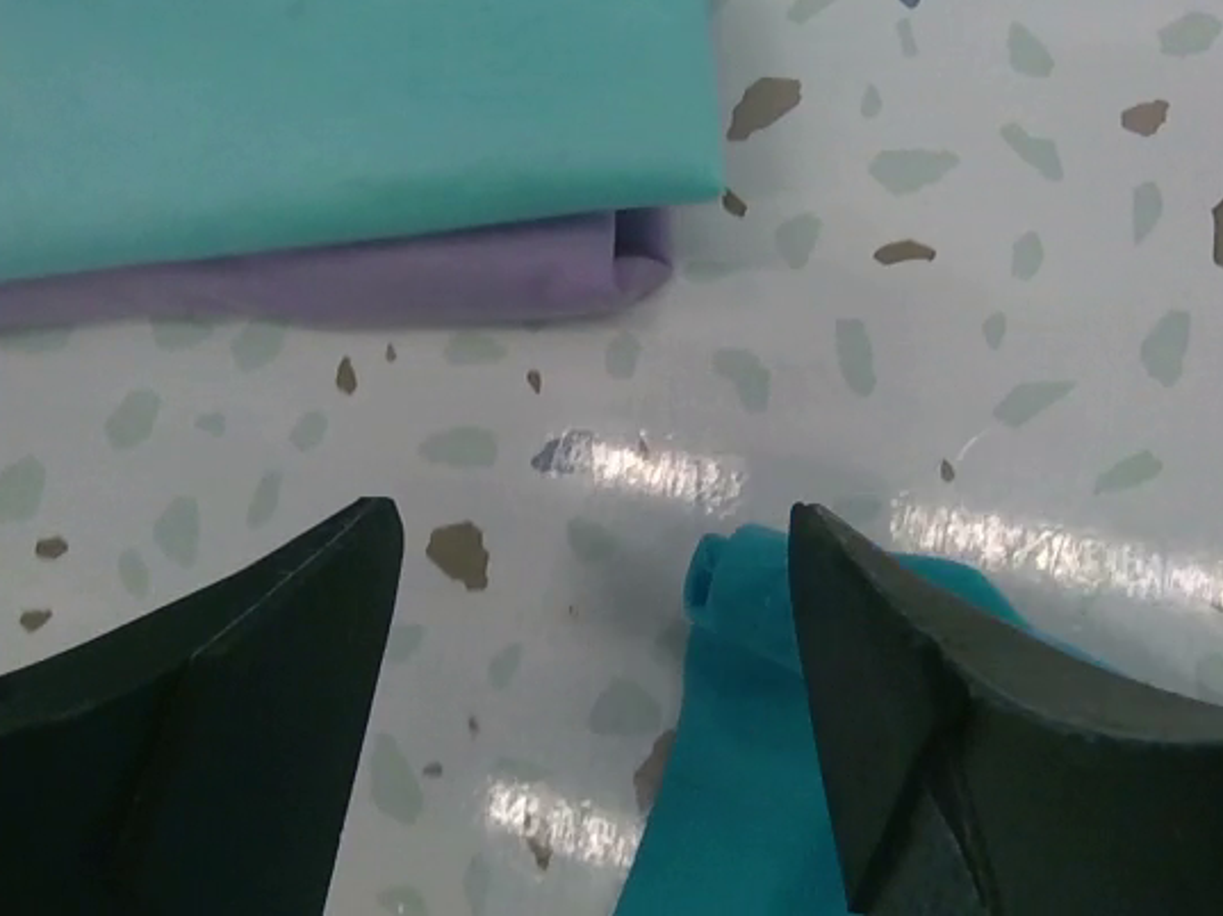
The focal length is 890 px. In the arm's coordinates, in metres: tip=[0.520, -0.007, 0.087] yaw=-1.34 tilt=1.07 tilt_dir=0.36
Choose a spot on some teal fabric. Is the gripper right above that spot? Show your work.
Teal fabric: pixel (194, 39)
Spot straight below the gripper: (672, 536)
Gap right in the picture ≈ -0.101 m
Gap up in the picture ≈ 0.112 m
Picture right, in the arm's axes = (cos(yaw), sin(yaw)) = (cos(-1.34), sin(-1.34)) = (0.229, -0.973)
Picture up, in the arm's axes = (-sin(yaw), cos(yaw)) = (0.973, 0.229)
Move = gap right × picture right + gap up × picture up = -0.101 × (0.229, -0.973) + 0.112 × (0.973, 0.229) = (0.086, 0.124) m
Goal = tip + move = (0.520, -0.007) + (0.086, 0.124) = (0.606, 0.117) m
Distance to move = √(0.086² + 0.124²) = 0.151 m
Lined up (within 0.02 m)? 0.151 ≥ 0.02, so no
